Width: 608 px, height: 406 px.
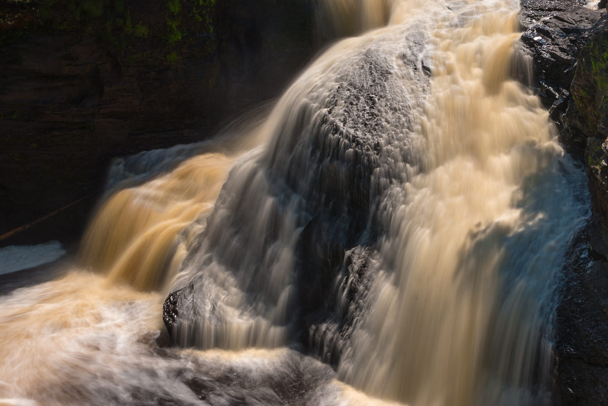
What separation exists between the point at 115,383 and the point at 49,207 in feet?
25.6

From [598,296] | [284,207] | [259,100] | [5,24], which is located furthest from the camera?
[259,100]

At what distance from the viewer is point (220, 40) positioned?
16.8 meters

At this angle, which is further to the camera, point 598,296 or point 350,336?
point 350,336

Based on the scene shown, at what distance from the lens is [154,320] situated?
39.5ft

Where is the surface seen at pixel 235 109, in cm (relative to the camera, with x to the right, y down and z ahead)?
(-182, -257, 1729)

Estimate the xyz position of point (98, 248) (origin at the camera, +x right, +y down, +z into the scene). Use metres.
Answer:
(-4.47, 0.96, 14.78)

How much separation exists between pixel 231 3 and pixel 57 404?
10.7m

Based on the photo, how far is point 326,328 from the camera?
10570 millimetres

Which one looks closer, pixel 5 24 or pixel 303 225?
pixel 303 225

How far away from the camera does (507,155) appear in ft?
33.6

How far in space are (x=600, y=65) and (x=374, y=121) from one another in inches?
158

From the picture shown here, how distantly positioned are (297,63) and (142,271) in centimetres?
705

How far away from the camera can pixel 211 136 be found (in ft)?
55.8

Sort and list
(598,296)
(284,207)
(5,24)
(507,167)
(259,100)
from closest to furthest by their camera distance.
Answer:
1. (598,296)
2. (507,167)
3. (284,207)
4. (5,24)
5. (259,100)

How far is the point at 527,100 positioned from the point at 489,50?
1.50 metres

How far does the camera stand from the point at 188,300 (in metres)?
11.5

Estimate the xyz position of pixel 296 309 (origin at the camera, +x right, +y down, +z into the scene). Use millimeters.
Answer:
(-96, 1800, 11186)

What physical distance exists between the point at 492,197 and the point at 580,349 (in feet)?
9.34

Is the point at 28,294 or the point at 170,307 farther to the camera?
the point at 28,294

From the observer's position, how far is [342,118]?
11676mm

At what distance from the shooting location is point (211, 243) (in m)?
12.5

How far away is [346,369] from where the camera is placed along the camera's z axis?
9909 millimetres
